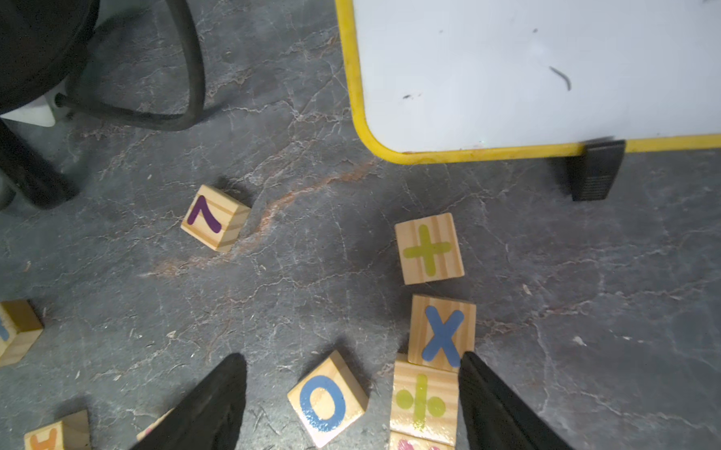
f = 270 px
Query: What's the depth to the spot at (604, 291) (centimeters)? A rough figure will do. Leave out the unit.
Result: 14
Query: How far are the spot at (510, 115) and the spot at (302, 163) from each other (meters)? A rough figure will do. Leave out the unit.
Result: 0.12
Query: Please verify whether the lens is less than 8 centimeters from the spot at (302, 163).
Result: no
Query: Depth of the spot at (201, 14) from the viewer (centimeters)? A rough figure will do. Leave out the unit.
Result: 21
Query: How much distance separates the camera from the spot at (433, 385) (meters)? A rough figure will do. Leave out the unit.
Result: 0.13
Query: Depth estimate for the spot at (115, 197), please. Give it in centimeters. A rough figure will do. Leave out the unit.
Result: 20
